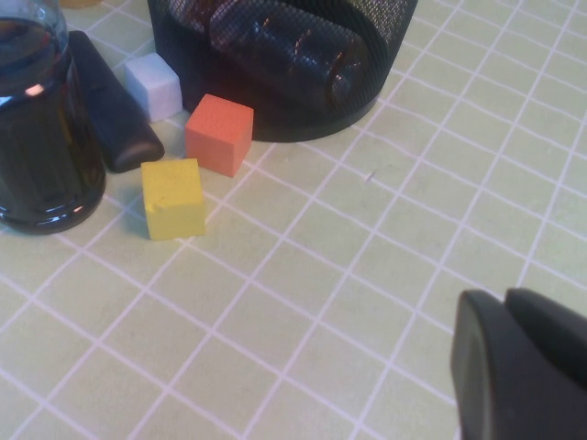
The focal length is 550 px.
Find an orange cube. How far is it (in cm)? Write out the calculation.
Location: (218, 128)
Edge pixels: (207, 168), (229, 101)
Apparent size = √((229 - 207)² + (168 - 101)²) = 71 px
Physical size ≈ 4.9 cm
Distance = focal length · physical size / apparent size = 550 · 4.9 / 71 = 38.0 cm
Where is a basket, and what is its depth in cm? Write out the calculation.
Location: (308, 63)
Edge pixels: (175, 71), (389, 71)
Apparent size = 389 - 175 = 214 px
Physical size ≈ 16.1 cm
Distance = focal length · physical size / apparent size = 550 · 16.1 / 214 = 41.4 cm
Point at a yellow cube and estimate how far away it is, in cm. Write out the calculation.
Location: (171, 187)
Edge pixels: (169, 160), (178, 237)
Apparent size = √((178 - 169)² + (237 - 160)²) = 78 px
Physical size ≈ 4.9 cm
Distance = focal length · physical size / apparent size = 550 · 4.9 / 78 = 34.6 cm
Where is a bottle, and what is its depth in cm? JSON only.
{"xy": [51, 167], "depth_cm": 31.4}
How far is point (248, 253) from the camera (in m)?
0.362
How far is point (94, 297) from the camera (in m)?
0.334
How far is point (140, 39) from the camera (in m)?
0.470
